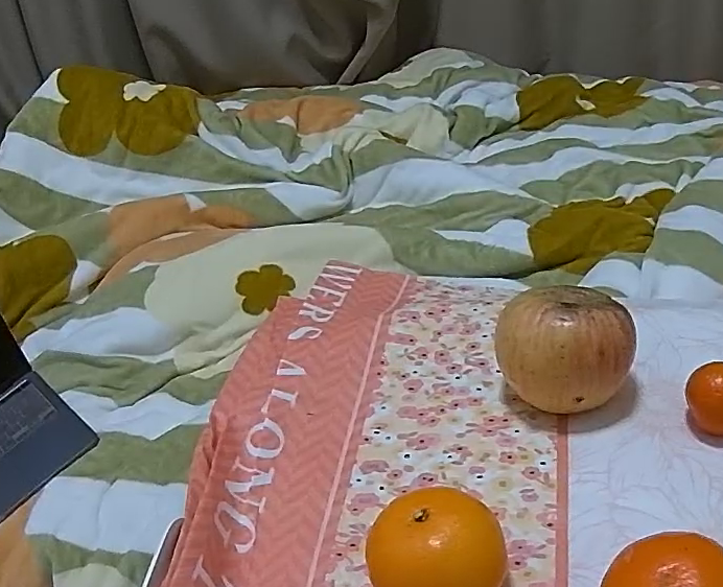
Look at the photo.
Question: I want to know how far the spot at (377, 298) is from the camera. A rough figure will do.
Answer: 2 feet

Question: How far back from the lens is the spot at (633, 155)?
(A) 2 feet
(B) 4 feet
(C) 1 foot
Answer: (B)

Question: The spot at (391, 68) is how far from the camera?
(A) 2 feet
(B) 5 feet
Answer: (B)

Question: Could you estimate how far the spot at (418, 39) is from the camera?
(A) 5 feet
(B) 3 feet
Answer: (A)

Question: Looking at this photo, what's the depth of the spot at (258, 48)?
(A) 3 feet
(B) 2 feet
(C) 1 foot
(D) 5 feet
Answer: (D)

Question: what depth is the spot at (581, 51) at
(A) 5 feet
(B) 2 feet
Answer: (A)

